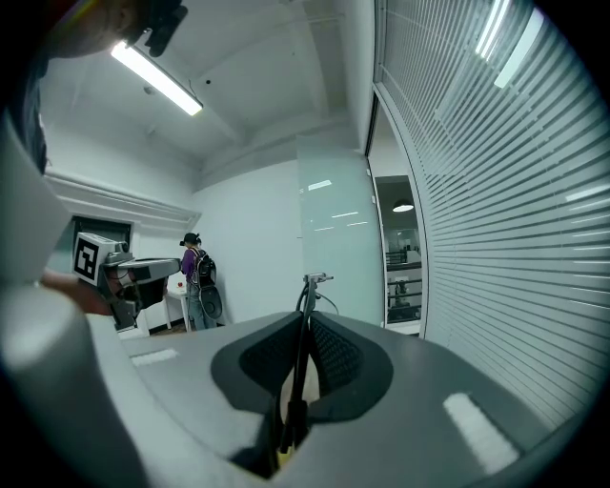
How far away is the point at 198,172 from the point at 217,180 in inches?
32.27

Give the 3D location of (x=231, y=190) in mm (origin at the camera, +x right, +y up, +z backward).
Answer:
(-1258, 851, -2165)

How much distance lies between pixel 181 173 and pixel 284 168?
86.71 inches

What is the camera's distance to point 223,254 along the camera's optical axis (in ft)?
6.818

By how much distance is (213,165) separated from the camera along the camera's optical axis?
2.447 m

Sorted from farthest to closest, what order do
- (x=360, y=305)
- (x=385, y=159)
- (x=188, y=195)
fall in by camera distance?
(x=188, y=195), (x=385, y=159), (x=360, y=305)

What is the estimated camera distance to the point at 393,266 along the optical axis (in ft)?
5.670

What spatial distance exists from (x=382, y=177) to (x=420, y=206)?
1.437m

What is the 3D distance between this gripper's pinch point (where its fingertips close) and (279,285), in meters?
1.811

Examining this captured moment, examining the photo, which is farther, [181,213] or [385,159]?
[181,213]

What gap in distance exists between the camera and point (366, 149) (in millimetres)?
1427

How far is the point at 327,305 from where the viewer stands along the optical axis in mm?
1126

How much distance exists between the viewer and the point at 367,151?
4.771ft

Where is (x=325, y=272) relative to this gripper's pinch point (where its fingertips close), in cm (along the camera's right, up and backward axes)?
(16.2, -20.2, -104.8)

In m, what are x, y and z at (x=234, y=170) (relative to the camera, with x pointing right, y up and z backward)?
(-1.275, 1.266, -2.255)

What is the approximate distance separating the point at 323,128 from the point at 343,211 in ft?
5.383

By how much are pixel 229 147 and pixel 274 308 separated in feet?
10.041

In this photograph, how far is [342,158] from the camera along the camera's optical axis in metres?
1.410

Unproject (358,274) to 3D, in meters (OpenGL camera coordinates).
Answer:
(0.494, -0.321, -1.295)

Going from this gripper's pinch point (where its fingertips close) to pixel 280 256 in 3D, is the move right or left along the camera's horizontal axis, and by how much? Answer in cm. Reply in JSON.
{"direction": "left", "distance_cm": 32.8}

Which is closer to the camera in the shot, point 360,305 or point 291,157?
point 360,305

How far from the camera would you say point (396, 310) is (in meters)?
1.695

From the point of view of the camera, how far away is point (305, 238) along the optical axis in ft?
3.691

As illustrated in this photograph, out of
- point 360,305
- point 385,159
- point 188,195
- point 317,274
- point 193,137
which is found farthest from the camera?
point 188,195

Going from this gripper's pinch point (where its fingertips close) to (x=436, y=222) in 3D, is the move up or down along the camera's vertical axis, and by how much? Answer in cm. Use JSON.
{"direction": "up", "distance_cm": 13.3}

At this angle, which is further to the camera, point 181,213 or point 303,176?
point 181,213

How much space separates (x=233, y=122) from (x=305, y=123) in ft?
3.998
